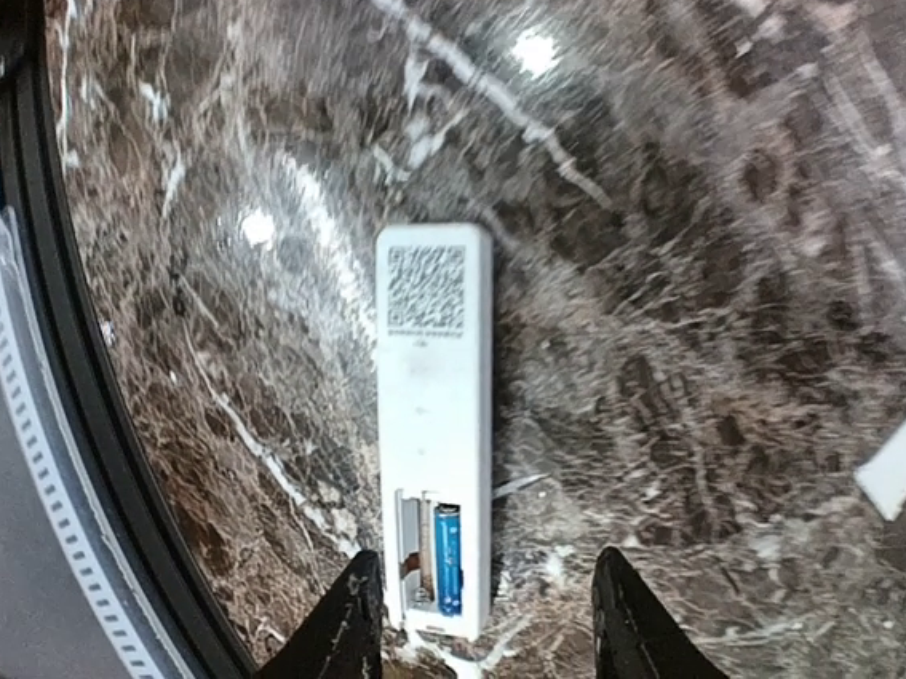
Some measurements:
Am I, at my fingertips, closer than 50 millimetres to the blue battery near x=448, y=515?
A: No B: Yes
A
